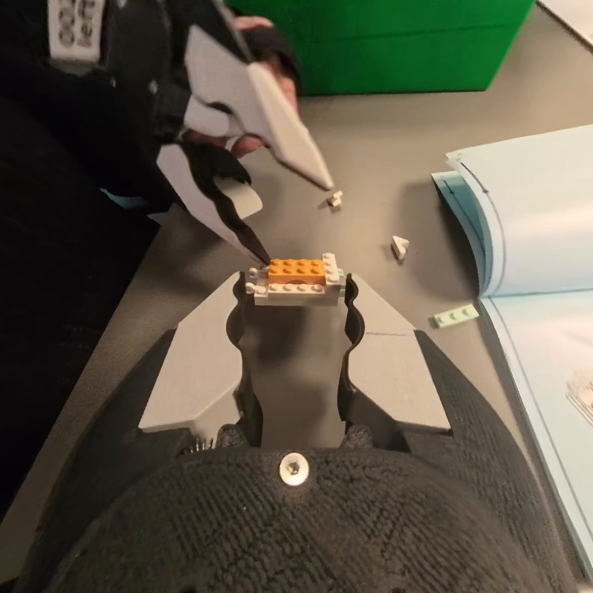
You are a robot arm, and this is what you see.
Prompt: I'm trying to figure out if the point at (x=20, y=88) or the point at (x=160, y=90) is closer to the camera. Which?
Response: It looks like the point at (x=160, y=90) is nearer.

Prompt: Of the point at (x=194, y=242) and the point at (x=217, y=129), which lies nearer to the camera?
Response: The point at (x=217, y=129) is nearer.

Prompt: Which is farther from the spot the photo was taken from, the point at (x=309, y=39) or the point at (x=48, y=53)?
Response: Looks like the point at (x=309, y=39).

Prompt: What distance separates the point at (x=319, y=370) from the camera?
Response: Looks like 155 millimetres.

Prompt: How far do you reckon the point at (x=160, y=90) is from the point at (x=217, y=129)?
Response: About 37 millimetres.

